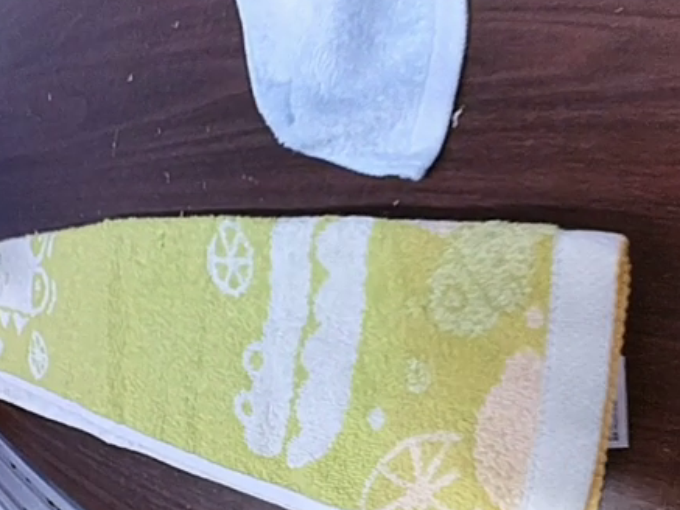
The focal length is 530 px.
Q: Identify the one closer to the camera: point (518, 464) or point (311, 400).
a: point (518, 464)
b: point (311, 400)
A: a: point (518, 464)
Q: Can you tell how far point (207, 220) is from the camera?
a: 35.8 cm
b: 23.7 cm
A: b: 23.7 cm
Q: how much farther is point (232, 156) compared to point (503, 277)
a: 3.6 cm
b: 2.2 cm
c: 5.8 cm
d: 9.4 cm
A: d: 9.4 cm
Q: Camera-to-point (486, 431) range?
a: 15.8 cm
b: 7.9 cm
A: a: 15.8 cm
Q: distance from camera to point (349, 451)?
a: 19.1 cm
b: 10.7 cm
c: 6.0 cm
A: a: 19.1 cm
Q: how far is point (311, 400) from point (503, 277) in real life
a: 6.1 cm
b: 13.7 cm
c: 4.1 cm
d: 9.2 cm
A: d: 9.2 cm
